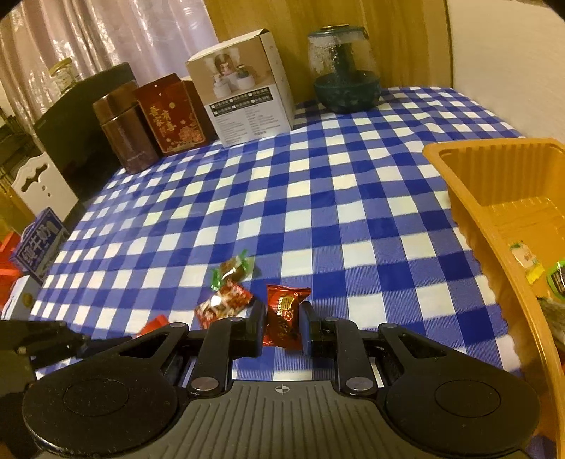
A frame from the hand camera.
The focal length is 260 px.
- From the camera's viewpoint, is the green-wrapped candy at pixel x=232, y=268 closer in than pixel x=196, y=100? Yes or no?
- Yes.
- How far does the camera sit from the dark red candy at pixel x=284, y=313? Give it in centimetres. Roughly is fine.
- Roughly 14 centimetres.
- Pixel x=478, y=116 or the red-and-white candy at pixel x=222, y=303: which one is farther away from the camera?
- Pixel x=478, y=116.
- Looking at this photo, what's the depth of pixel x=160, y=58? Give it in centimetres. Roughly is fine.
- Roughly 105 centimetres.
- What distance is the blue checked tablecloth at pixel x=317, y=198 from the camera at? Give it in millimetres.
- Roughly 291 millimetres.
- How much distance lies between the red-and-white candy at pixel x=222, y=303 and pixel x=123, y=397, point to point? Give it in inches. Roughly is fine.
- Roughly 7 inches.
